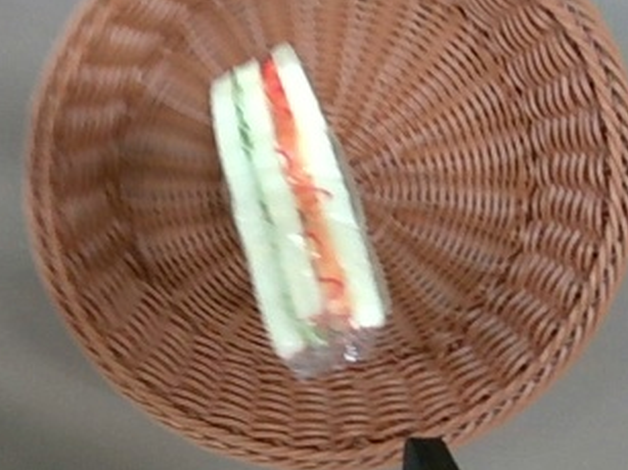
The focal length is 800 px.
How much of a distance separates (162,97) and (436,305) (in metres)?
0.185

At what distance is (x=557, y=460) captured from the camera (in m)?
0.489

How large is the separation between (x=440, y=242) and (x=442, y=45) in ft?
0.336

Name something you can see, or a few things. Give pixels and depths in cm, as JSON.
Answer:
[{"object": "sandwich", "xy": [295, 215], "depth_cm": 33.6}]

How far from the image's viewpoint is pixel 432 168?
417 millimetres

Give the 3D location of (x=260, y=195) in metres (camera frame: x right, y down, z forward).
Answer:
(-0.024, -0.018, 0.347)

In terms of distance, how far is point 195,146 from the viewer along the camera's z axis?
16.30 inches

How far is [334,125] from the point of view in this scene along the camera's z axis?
410 mm

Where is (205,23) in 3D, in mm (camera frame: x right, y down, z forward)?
(-55, -107, 394)

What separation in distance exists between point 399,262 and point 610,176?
0.114 meters

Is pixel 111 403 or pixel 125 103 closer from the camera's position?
pixel 125 103

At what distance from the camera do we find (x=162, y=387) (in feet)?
1.358

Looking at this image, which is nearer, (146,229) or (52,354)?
(146,229)

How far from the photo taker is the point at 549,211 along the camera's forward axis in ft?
1.369

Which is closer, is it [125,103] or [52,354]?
[125,103]

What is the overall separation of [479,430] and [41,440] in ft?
0.841

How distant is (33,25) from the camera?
40.7 centimetres

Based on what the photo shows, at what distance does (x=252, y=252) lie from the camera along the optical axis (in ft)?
1.107
